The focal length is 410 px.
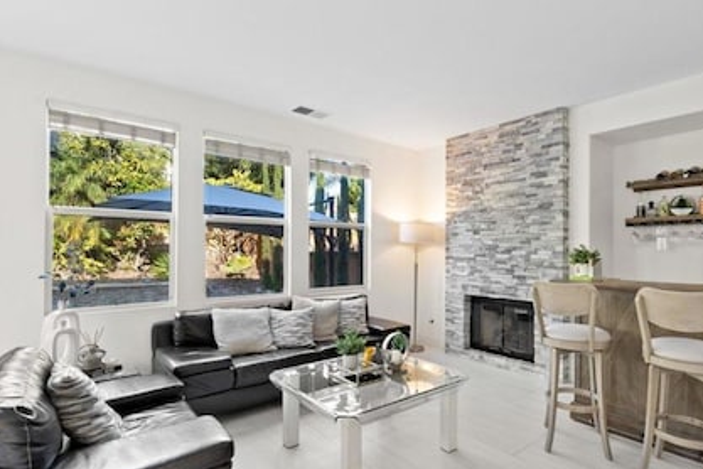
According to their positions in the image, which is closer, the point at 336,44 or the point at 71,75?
the point at 336,44

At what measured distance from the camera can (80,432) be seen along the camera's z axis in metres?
1.94

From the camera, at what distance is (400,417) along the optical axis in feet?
10.2

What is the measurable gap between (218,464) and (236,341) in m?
1.78

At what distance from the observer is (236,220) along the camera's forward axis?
4337 mm

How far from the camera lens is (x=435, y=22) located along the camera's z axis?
2533 mm

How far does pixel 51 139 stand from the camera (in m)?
3.64

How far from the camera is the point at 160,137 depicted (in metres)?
3.97

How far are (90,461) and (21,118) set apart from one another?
2754 millimetres

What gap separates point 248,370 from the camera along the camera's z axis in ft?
10.8

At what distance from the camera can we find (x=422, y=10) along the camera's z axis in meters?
2.43

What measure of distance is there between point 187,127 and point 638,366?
13.8ft

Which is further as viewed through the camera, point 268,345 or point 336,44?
point 268,345

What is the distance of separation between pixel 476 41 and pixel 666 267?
2.72m

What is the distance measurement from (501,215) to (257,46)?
2.92 meters

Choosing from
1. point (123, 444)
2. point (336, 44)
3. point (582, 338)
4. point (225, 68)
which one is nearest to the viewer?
point (123, 444)

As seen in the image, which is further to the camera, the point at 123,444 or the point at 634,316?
the point at 634,316

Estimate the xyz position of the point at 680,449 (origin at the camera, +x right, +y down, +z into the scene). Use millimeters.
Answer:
(2103, 1374, 2218)

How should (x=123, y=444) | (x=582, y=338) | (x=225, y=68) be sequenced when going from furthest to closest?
1. (x=225, y=68)
2. (x=582, y=338)
3. (x=123, y=444)

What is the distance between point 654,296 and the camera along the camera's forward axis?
2.00 metres

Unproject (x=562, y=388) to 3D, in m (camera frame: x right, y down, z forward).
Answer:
(1.44, 1.05, 2.51)

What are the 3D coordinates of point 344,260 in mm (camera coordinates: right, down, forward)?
(-14, 334, 5080)

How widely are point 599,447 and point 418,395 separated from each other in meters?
1.30
